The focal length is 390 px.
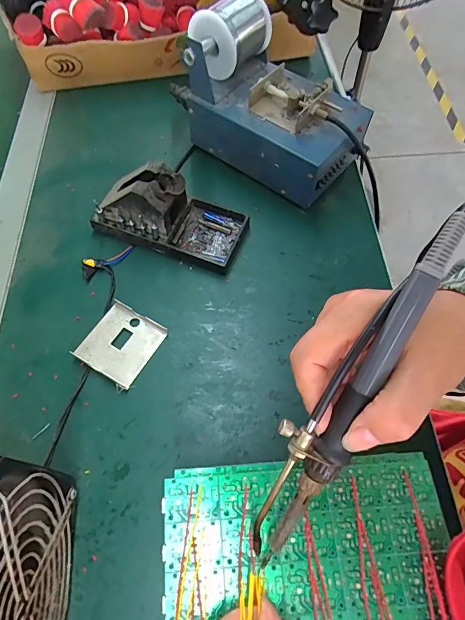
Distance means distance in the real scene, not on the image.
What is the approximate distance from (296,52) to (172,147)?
1.023 feet

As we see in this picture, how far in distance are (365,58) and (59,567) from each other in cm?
136.4

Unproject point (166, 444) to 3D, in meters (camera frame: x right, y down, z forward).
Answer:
(-0.057, 0.115, 0.338)

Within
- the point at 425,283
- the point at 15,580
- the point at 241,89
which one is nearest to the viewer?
the point at 425,283

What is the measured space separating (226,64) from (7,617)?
0.521 m

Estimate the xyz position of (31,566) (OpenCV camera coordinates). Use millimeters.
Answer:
(-122, 155, 238)

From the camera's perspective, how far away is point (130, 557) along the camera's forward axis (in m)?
0.301

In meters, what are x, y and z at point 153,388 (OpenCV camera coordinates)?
(-0.073, 0.072, 0.364)

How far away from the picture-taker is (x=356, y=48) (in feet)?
3.619

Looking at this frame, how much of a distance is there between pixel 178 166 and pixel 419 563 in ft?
1.546

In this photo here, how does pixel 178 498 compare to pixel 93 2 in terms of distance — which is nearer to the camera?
pixel 178 498

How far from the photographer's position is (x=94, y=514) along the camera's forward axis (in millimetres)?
315

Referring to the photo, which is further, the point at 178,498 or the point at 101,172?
the point at 101,172

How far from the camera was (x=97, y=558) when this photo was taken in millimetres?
300

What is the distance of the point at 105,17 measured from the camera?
536 millimetres

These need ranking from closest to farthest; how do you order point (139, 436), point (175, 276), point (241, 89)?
point (139, 436) < point (175, 276) < point (241, 89)

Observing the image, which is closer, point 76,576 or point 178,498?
point 178,498

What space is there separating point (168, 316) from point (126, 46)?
401 mm

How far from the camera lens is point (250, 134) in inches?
17.27

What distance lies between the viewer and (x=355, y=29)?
1011mm

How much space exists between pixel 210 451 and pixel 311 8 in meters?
0.470

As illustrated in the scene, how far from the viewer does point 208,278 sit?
0.417 metres

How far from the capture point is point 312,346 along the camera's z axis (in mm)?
202
